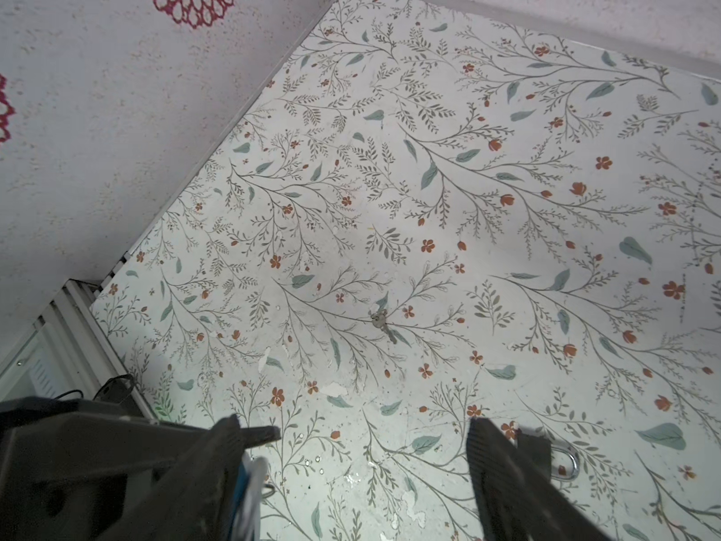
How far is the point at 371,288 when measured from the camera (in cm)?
37.4

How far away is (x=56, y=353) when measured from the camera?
0.47m

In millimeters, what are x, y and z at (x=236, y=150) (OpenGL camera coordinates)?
(-208, 190, -500)

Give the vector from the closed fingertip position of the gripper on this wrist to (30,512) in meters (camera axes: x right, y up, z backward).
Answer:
(-0.107, -0.027, -0.005)

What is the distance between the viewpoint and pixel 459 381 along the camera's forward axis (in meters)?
0.32

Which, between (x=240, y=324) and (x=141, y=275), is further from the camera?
(x=141, y=275)

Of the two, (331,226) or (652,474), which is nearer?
(652,474)

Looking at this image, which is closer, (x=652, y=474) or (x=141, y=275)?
(x=652, y=474)

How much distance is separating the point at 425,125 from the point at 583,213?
220mm

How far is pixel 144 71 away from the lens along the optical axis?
1.466 feet

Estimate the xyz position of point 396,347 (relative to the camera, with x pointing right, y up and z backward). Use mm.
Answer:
(41, -82, -348)

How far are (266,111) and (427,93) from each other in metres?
0.27

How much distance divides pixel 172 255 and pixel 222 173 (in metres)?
0.15

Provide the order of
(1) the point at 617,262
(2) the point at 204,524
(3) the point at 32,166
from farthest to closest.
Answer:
(3) the point at 32,166 → (1) the point at 617,262 → (2) the point at 204,524

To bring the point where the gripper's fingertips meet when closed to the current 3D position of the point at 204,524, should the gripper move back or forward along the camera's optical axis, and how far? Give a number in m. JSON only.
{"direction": "back", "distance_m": 0.017}

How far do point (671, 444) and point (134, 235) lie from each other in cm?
78.1

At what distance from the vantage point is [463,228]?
0.37 metres

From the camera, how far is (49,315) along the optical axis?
49.9cm

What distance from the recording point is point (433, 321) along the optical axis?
0.34 meters

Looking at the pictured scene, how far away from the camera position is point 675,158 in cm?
32.8

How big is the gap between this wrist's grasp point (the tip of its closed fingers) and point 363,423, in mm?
262

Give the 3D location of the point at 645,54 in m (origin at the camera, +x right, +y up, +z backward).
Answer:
(0.358, 0.254, -0.379)

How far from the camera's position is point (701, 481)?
257 mm

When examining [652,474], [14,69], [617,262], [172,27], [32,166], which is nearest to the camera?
[652,474]

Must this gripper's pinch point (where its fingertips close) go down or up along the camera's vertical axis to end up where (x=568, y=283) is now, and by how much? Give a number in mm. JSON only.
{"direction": "up", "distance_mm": 36}

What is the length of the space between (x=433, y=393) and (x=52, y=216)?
1.957ft

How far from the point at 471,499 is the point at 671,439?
0.586ft
